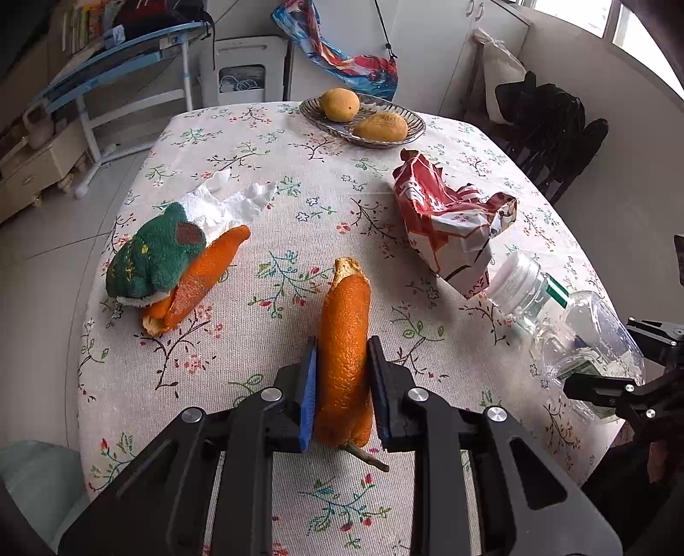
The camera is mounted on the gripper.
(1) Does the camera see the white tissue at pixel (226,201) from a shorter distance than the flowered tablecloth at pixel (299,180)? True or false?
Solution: true
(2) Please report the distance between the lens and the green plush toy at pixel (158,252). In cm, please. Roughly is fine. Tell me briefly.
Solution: 10 centimeters or so.
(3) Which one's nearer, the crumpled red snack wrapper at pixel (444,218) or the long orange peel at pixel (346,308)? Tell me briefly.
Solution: The long orange peel sits closer.
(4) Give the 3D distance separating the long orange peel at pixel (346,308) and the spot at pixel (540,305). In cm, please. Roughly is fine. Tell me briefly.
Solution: 12 centimeters or so.
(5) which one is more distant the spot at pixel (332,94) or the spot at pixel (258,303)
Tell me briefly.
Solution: It's the spot at pixel (332,94).
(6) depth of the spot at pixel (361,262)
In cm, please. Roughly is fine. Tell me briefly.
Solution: Looks like 17 centimeters.
